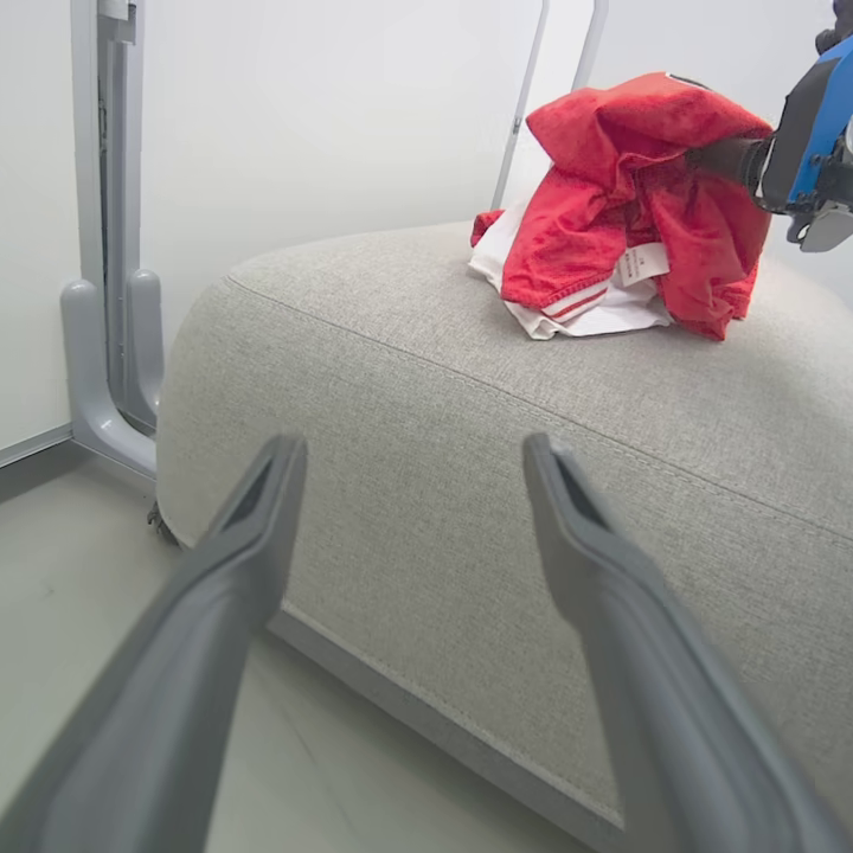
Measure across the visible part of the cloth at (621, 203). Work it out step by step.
Real size: about 15.1 cm
Endpoints: (537, 189), (768, 228)
Apparent size = sqrt((768 - 537)^2 + (228 - 189)^2) = 234 px
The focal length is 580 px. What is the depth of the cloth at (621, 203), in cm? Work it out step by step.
Distance = focal length * real size / apparent size = 580 * 15.1 / 234 = 37.4 cm
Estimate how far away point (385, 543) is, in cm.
35.9
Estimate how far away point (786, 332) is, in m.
0.452
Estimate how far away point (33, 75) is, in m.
0.474
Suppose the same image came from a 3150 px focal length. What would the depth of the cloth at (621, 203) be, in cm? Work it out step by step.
Distance = focal length * real size / apparent size = 3150 * 15.1 / 234 = 203.3 cm
